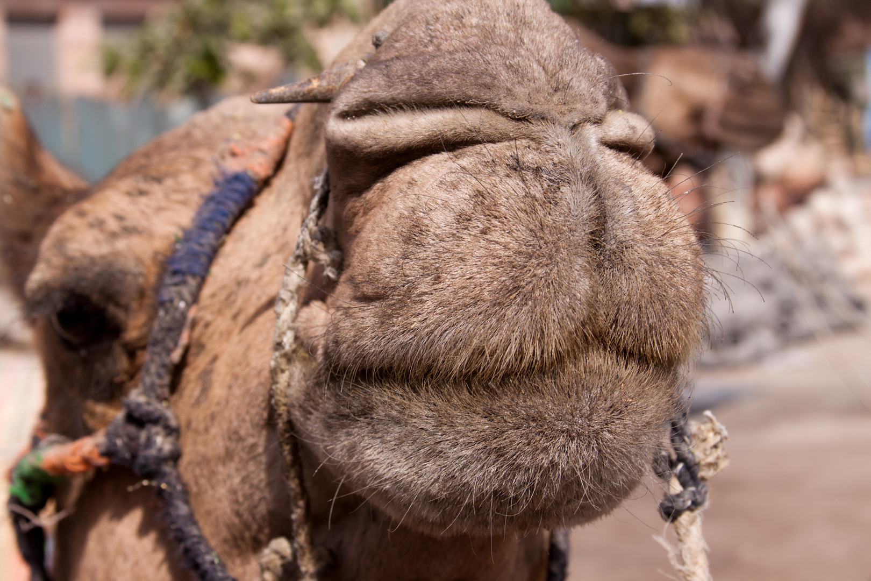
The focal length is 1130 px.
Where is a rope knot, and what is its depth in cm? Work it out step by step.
Pixel: (143, 436)
Edge pixels: (140, 475), (145, 395)
Apparent size = sqrt((145 - 140)^2 + (475 - 395)^2) = 80 px
True size: about 6.0 cm
Depth = focal length * true size / apparent size = 1130 * 6.0 / 80 = 84.8 cm
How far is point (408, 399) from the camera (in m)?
0.665
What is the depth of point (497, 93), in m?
0.660
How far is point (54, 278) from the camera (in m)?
0.866
